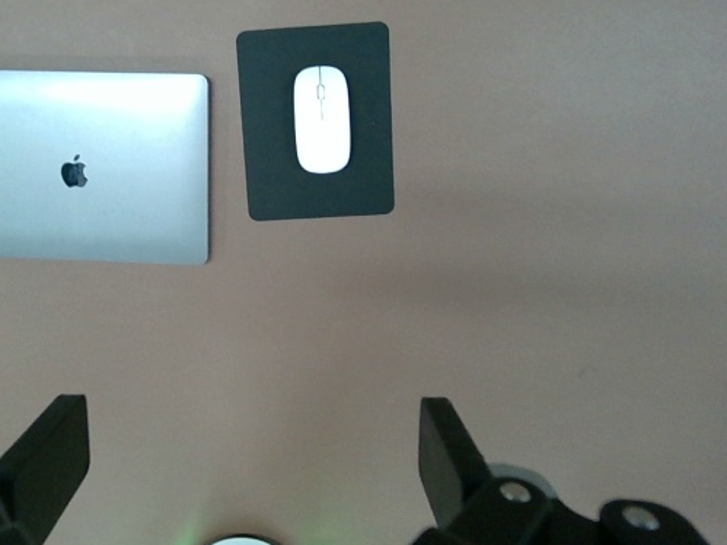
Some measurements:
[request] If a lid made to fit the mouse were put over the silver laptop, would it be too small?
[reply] yes
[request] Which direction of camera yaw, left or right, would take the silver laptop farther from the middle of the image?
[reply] right
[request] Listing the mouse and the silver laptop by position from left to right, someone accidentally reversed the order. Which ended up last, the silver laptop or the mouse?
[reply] the silver laptop
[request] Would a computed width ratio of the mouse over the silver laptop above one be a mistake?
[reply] yes
